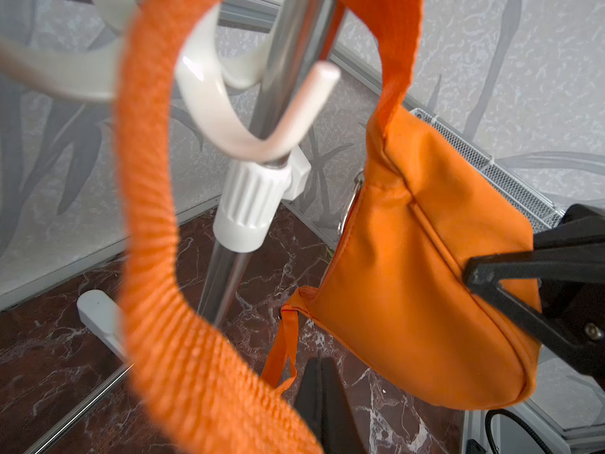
camera-to-pixel <354, 385> distance - 0.485 metres
depth order pixel <89, 163> vs pixel <193, 174> - farther - Pixel <193, 174>
closer to camera (pixel <440, 90> vs pixel <517, 299>) - Pixel <517, 299>
pixel <418, 87> depth (from camera) - 0.494 metres
